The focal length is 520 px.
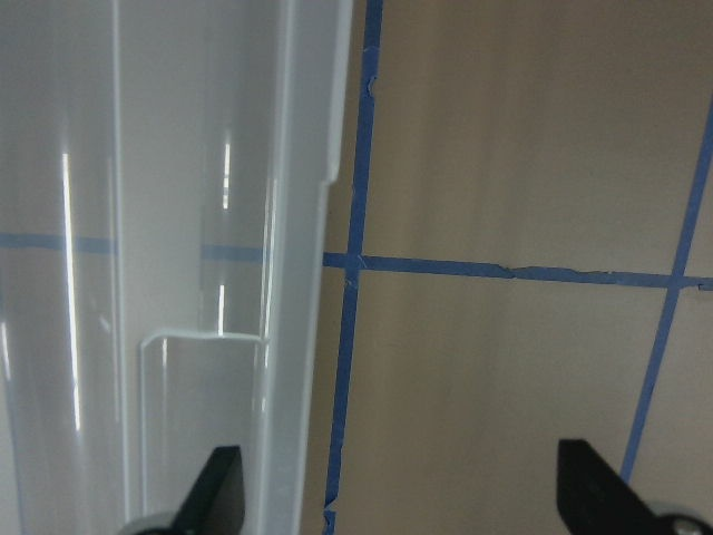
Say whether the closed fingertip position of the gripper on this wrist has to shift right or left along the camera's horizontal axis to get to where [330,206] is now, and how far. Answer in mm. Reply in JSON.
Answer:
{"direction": "left", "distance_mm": 31}

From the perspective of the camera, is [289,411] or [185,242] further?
[289,411]

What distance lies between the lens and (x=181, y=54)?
0.309 m

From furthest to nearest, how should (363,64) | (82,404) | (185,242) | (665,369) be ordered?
(665,369) → (82,404) → (185,242) → (363,64)

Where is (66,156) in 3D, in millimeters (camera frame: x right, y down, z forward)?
(-181, -69, 319)

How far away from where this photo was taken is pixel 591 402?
0.399 meters

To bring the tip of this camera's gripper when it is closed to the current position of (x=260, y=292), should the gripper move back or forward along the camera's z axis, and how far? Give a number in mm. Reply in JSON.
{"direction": "forward", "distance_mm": 194}

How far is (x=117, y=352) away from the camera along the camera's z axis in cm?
35.7

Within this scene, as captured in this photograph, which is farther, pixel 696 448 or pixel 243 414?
pixel 696 448

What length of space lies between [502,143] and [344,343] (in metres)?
0.174

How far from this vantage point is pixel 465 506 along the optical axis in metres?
0.416

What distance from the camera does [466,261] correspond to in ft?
1.181

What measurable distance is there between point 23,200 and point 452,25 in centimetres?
28.8

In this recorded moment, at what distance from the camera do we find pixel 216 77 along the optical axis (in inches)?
12.38

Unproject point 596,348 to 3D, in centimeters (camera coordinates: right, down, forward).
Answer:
(17.7, 6.0, 38.7)

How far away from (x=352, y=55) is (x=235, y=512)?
26.7 centimetres

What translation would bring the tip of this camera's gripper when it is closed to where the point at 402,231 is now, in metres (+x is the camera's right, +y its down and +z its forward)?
(0.018, -0.082, 0.190)

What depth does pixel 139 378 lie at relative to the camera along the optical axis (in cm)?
36.3

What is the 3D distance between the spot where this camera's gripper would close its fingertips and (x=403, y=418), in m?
0.237

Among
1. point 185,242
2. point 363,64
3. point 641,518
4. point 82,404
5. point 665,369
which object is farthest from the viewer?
point 665,369

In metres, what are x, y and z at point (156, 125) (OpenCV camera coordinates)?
(-0.125, -0.088, 0.319)

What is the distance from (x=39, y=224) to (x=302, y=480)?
0.258 meters

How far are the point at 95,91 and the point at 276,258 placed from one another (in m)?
0.148

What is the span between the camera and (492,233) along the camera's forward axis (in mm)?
356

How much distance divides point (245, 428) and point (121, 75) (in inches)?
9.89

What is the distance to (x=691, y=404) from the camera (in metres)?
0.408

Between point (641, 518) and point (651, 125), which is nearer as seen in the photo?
point (641, 518)
